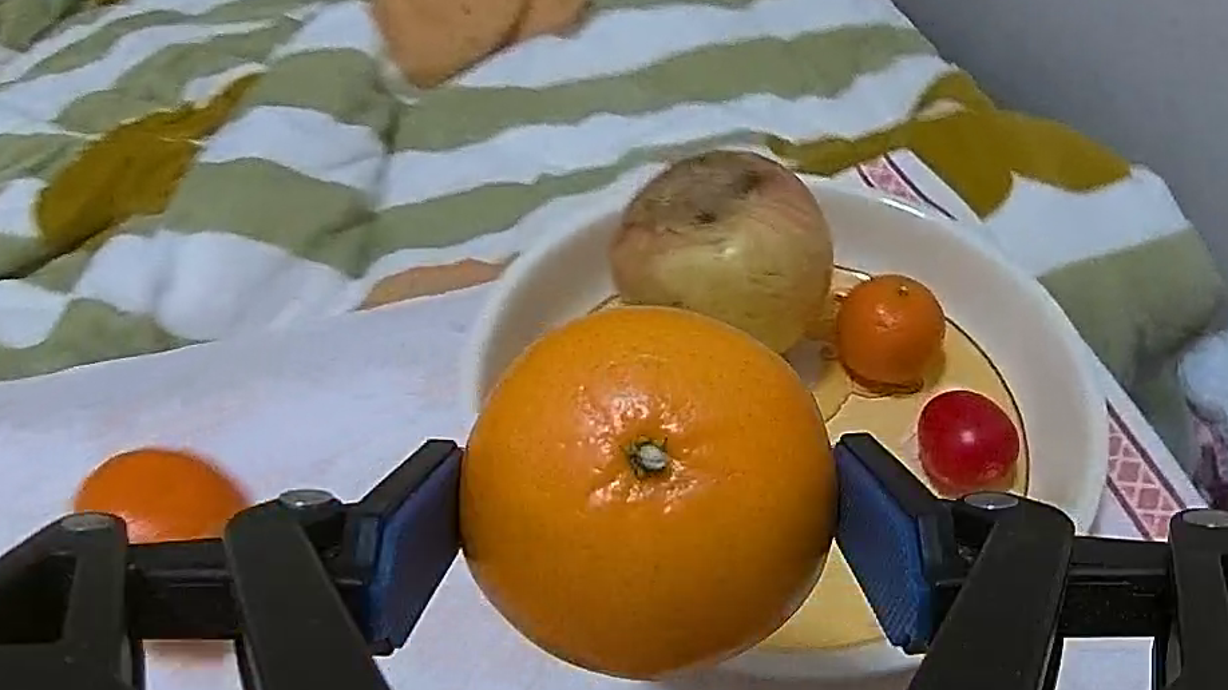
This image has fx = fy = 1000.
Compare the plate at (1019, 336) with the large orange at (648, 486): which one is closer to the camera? the large orange
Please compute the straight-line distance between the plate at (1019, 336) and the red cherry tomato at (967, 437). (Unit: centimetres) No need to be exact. 6 cm
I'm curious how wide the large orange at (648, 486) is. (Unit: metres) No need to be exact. 0.05 m
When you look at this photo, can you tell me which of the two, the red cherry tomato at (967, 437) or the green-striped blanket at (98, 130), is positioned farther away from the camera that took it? the green-striped blanket
